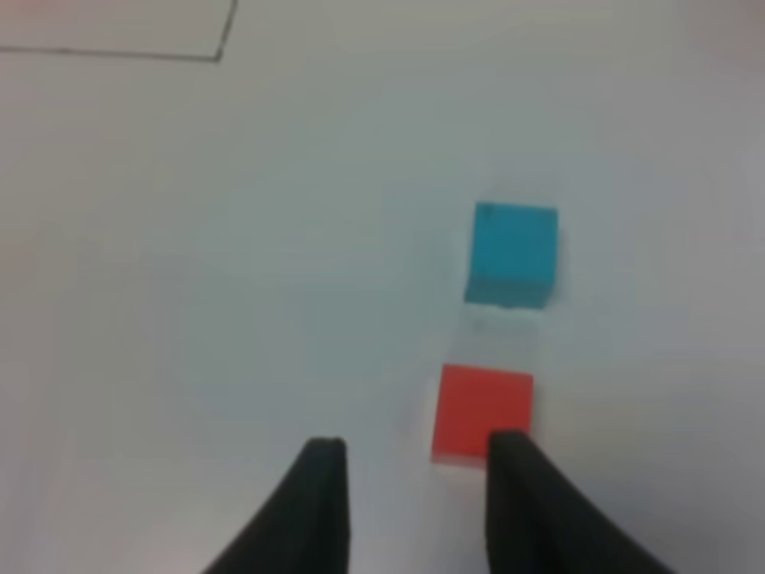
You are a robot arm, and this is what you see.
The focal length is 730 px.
Q1. Counting pixel rows from the top of the image, which of the red cube at <481, 410> or the blue cube at <514, 251> has the lower row index?
A1. The blue cube.

Q2. Which image direction, right or left, takes a centred tool away from the blue cube at <514, 251>?
A2. Left.

